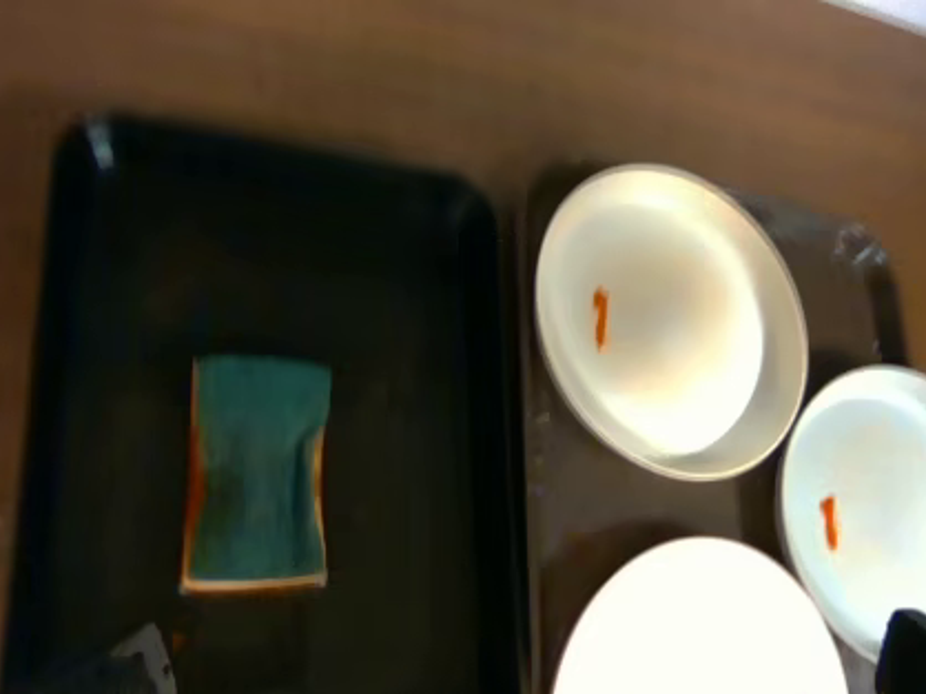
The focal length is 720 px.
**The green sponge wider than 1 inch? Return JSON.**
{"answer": true}

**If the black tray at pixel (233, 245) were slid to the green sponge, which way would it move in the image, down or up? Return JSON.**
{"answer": "down"}

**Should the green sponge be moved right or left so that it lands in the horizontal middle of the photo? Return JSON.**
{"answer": "right"}

